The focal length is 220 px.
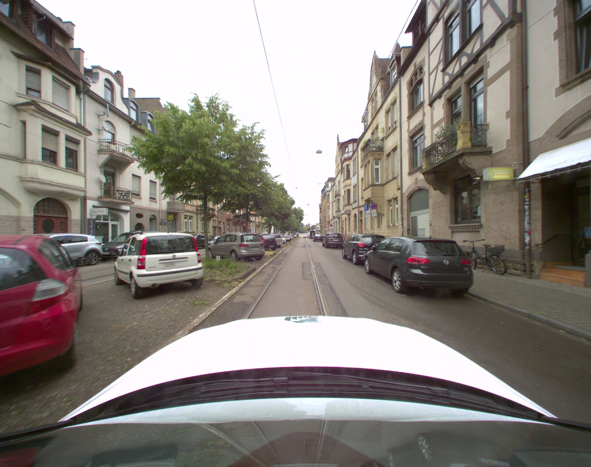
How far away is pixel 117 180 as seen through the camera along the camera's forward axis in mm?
17919

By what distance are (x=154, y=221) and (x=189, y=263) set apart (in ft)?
69.5

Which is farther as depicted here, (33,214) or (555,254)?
(33,214)

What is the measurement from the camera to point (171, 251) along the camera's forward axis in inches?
212

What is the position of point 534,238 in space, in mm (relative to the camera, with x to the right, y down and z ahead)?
(6862, 175, 6474)

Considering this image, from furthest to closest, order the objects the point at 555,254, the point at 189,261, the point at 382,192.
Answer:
the point at 382,192 > the point at 555,254 > the point at 189,261

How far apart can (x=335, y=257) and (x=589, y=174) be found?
32.2ft

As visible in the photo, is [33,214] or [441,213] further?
[33,214]

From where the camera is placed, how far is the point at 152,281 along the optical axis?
16.5ft

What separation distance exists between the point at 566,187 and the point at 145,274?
11.3 m

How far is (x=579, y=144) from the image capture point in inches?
207

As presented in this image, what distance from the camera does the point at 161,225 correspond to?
20762 millimetres

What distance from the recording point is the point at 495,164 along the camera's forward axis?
748cm

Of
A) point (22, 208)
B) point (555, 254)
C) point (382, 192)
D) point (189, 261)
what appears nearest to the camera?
point (189, 261)

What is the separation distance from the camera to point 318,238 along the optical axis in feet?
133

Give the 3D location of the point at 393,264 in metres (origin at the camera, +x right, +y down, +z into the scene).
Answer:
(2.58, 0.89, 6.10)

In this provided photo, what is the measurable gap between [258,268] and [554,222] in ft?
31.6

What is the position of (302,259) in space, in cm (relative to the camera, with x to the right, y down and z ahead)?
(14, 152, 1235)

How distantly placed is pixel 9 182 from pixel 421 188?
21978mm

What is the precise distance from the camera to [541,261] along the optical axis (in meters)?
6.34

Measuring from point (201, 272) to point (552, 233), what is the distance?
390 inches

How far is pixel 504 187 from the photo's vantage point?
7155 millimetres

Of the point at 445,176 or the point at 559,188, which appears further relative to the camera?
the point at 445,176
